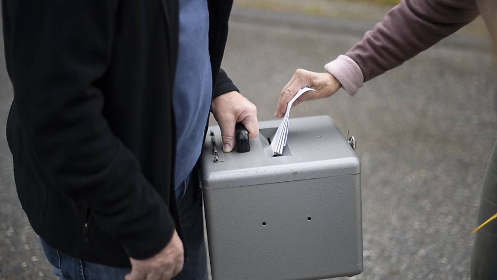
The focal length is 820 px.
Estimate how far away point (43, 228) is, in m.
1.428
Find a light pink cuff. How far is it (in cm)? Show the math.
Position in the image: (346, 73)
Opposite edges: (334, 60), (359, 87)
Span in pixels = √((359 - 334)² + (87 - 60)²) = 37 px
True span ≈ 8.4 cm
Distance = focal length · true span / span in pixels = 820 · 8.4 / 37 = 186.2 cm
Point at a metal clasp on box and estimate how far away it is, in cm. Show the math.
Position in the image: (214, 149)
Opposite edges: (210, 131), (220, 162)
Span in pixels = √((220 - 210)² + (162 - 131)²) = 33 px
True span ≈ 6.4 cm
Distance = focal length · true span / span in pixels = 820 · 6.4 / 33 = 159.0 cm
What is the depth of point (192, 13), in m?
1.408
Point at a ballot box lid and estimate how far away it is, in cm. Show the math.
Position in the image: (293, 163)
Opposite edges: (201, 165), (350, 147)
Span in pixels = √((350 - 201)² + (165 - 147)²) = 150 px
True span ≈ 29.0 cm
Distance = focal length · true span / span in pixels = 820 · 29.0 / 150 = 158.5 cm
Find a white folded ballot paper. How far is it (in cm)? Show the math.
Position in the image: (284, 126)
Opposite edges: (273, 155), (304, 87)
Span in pixels = √((304 - 273)² + (155 - 87)²) = 75 px
True span ≈ 14.9 cm
Distance = focal length · true span / span in pixels = 820 · 14.9 / 75 = 162.9 cm
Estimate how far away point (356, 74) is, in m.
1.830
